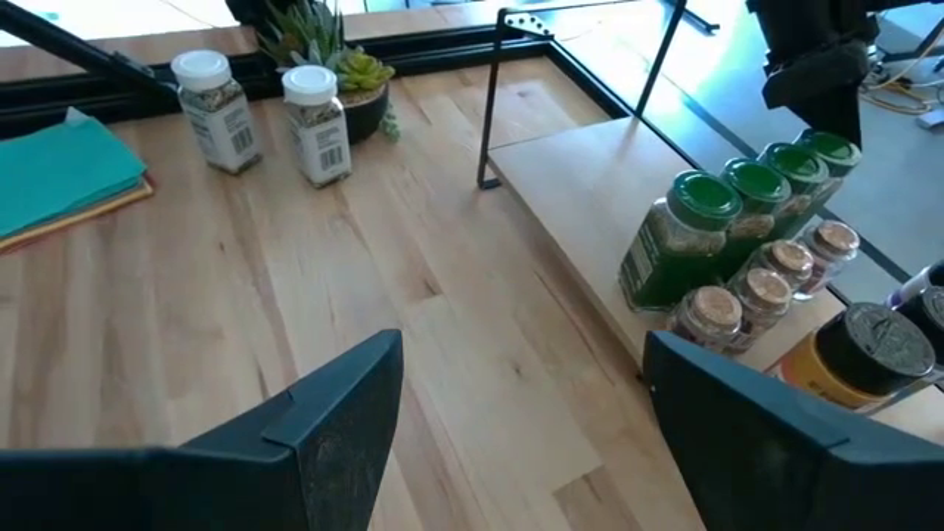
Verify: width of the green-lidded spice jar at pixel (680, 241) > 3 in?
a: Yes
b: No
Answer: b
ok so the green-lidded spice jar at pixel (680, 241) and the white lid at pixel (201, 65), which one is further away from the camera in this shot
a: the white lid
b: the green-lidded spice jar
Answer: a
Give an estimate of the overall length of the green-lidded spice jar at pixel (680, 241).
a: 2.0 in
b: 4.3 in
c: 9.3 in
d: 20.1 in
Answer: b
